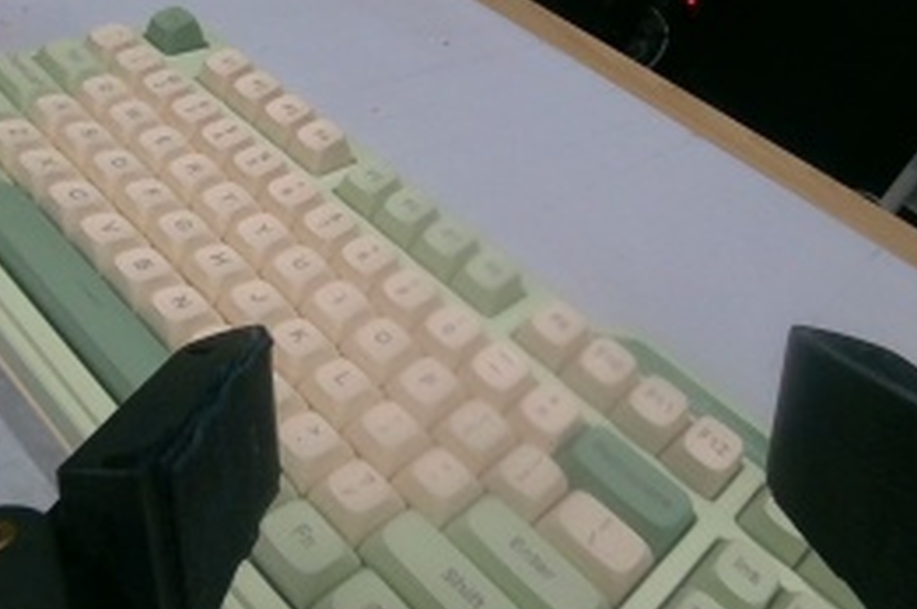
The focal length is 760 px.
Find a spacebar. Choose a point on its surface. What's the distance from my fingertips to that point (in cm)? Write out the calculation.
Where the fingertips would meet: pixel (524, 398), depth ≈ 11.2 cm
Spacebar: pixel (124, 355), depth ≈ 19.5 cm
Ahead = object depth - fingertip depth = 19.5 - 11.2 = 8.3 cm
Right of the fingertips ≈ -9.6 cm
Down from the fingertips ≈ -0.6 cm
Total distance = √(ahead² + right² + down²) = √(8.3² + (-9.6)² + (-0.6)²) = 12.7 cm
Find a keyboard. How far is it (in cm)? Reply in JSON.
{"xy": [533, 596], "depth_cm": 17.4}
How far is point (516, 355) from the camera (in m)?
0.22
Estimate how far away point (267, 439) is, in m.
0.10
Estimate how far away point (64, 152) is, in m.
0.25
